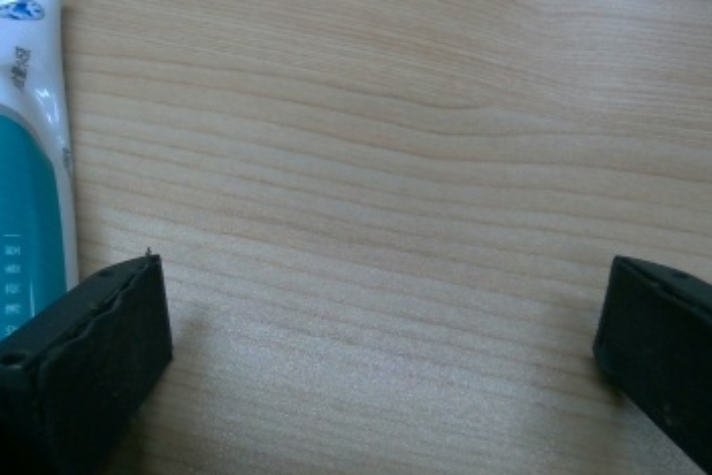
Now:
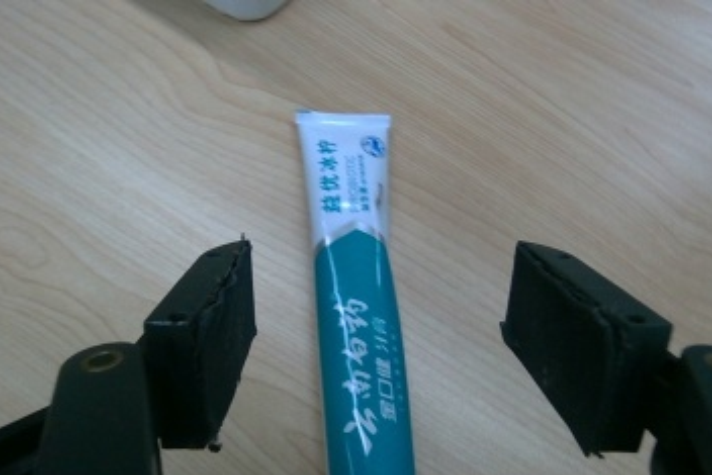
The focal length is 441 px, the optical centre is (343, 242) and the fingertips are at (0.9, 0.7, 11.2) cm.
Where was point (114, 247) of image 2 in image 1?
out of view
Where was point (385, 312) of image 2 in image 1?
out of view
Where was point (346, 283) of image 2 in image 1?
out of view
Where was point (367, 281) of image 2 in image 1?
out of view
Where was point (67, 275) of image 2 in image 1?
out of view
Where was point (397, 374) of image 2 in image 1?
[10, 313]
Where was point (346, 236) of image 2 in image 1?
out of view
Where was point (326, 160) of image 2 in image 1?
out of view
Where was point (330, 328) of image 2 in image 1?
out of view
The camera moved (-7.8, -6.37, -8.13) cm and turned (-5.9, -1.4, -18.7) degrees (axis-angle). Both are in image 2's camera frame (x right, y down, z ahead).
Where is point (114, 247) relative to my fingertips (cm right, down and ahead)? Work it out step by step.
Same point in image 1: out of view, so can't triangulate
Estimated depth ≈ 18.7 cm
Right of the camera = (x − centre x) × depth ÷ focal length = (114 − 343) × 18.7 ÷ 441 = -9.7 cm
Down from the camera = (y − centre y) × depth ÷ focal length = (247 − 242) × 18.7 ÷ 441 = 0.2 cm
Offset = (right, down, depth) − fingertips = (-9.7, 0.2, 18.7) − (0.9, 0.7, 11.2) = (-10.6, -0.5, 7.5) cm
Would closing now pinch that exact spot? no
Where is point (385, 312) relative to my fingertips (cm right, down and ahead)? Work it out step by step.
Same point in image 1: out of view, so can't triangulate
Estimated depth ≈ 17.0 cm
Right of the camera = (x − centre x) × depth ÷ focal length = (385 − 343) × 17.0 ÷ 441 = 1.6 cm
Down from the camera = (y − centre y) × depth ÷ focal length = (312 − 242) × 17.0 ÷ 441 = 2.7 cm
Offset = (right, down, depth) − fingertips = (1.6, 2.7, 17.0) − (0.9, 0.7, 11.2) = (0.7, 2.0, 5.8) cm
Would closing now pinch that exact spot? no
